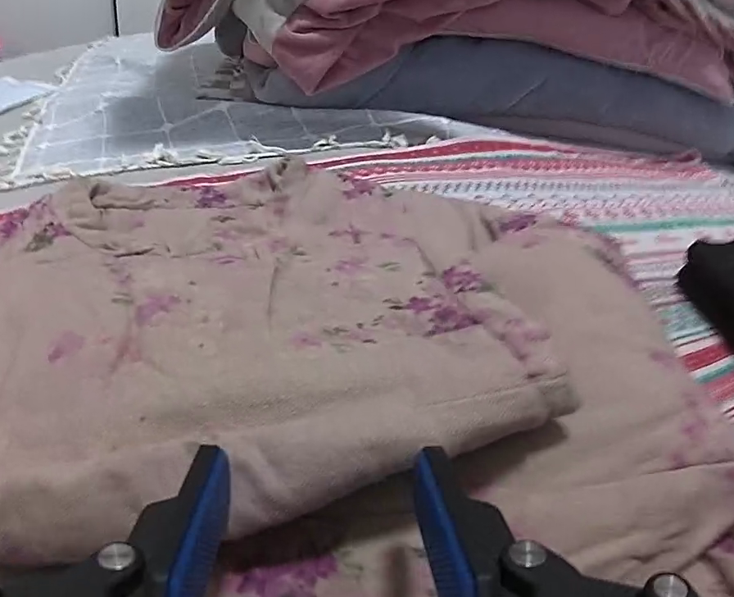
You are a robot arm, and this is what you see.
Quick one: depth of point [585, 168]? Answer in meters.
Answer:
0.545
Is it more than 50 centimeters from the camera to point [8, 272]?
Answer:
No.
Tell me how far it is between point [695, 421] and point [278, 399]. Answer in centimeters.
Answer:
20.1
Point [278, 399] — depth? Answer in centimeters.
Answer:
17.3
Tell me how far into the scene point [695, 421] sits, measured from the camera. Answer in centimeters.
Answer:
20.9
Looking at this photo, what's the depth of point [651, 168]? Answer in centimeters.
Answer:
59.9
